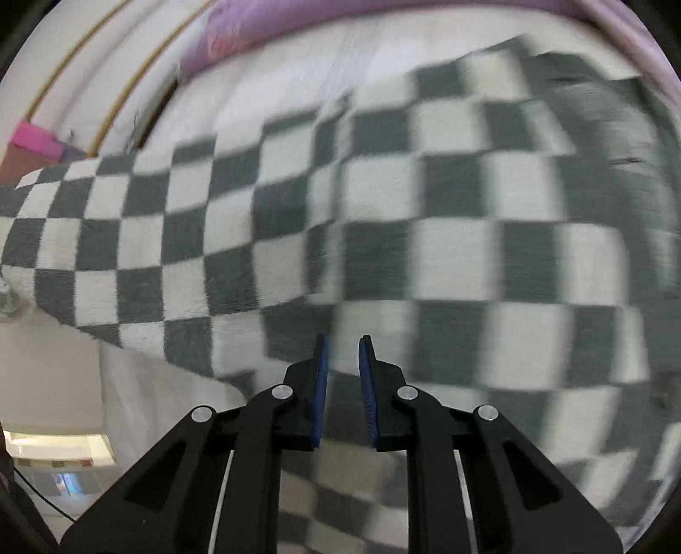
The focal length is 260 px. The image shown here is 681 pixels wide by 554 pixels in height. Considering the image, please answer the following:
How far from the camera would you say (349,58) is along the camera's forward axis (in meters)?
0.219

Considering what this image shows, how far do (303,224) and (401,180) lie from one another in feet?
0.229

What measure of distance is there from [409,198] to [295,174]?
85mm

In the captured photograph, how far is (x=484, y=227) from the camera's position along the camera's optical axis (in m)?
0.133

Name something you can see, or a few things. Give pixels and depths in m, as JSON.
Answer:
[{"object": "grey-and-white checkered cardigan", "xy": [425, 221], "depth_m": 0.148}]

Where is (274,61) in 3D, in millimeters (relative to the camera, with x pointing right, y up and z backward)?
(-93, 314, -275)

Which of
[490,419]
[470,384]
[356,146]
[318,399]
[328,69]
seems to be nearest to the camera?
[490,419]

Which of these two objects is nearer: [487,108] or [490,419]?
[490,419]

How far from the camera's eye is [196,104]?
0.338m

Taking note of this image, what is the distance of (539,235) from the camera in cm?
11.8

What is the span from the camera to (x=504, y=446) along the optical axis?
0.053 meters

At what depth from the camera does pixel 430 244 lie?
0.144 meters

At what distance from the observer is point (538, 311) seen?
4.44 inches

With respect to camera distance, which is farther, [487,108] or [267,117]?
[267,117]

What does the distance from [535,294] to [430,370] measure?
7.3 cm

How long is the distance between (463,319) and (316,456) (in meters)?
0.128

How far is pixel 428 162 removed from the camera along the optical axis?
15.2 cm

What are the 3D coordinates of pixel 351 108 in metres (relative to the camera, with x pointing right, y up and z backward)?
(0.010, 0.139, -0.183)
